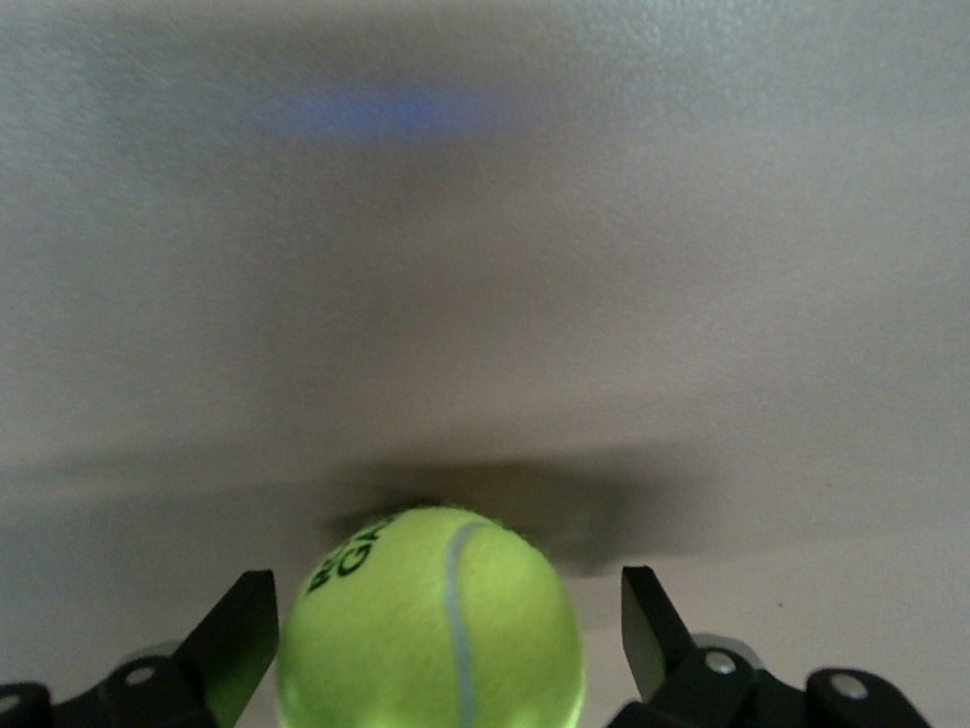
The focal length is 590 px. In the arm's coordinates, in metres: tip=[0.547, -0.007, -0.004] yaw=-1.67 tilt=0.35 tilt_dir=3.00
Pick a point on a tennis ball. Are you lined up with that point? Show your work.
Tennis ball: pixel (432, 622)
Going straight down, the gripper lands at: (450, 577)
Error right in the picture ≈ 0.001 m
Error up in the picture ≈ 0.032 m, after correcting for the viewing angle (in raw pixels, the point is below the landing spot)
Picture right, in the arm's axes = (cos(yaw), sin(yaw)) = (cos(-1.67), sin(-1.67)) = (-0.099, -0.995)
Picture up, in the arm's axes = (-sin(yaw), cos(yaw)) = (0.995, -0.099)
Move = error right × picture right + error up × picture up = 0.001 × (-0.099, -0.995) + 0.032 × (0.995, -0.099) = (0.032, -0.004) m
Target = tip + move = (0.547, -0.007) + (0.032, -0.004) = (0.579, -0.011) m
Distance to move = √(0.032² + (-0.004)²) = 0.032 m
Lined up (within 0.02 m)? 0.032 ≥ 0.02, so no
